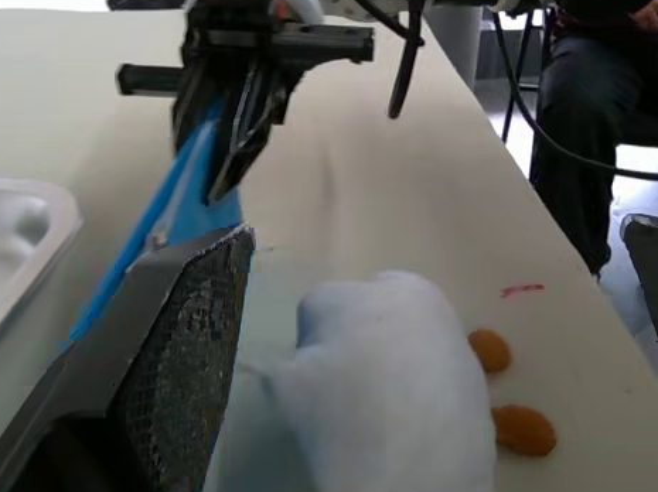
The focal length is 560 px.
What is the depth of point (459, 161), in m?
0.357
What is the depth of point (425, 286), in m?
0.189
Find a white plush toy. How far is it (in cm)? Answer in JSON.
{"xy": [381, 390], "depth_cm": 15.5}
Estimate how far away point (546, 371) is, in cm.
21.8
